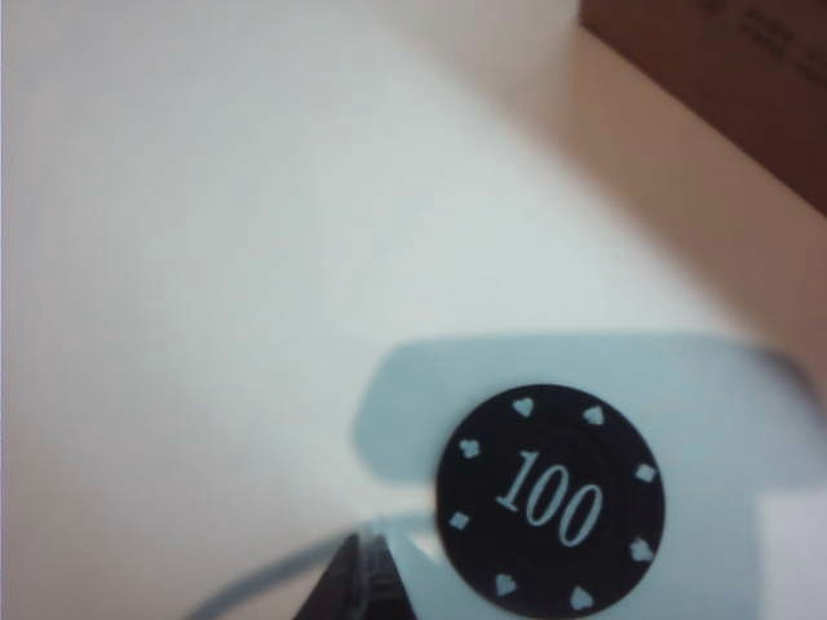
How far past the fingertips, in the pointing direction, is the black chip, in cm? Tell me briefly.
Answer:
1 cm in the pointing direction.
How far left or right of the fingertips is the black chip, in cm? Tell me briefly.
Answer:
It's 3 cm to the right.
